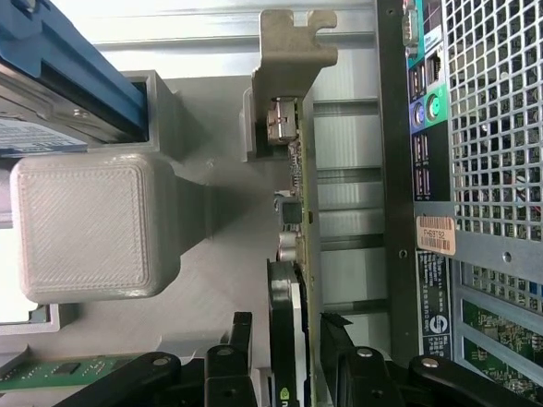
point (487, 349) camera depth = 0.17 metres
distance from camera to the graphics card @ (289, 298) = 0.13 metres
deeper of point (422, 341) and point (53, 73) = point (422, 341)
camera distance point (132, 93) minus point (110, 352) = -0.05 metres
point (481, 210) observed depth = 0.14 metres
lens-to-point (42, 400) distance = 0.20 metres
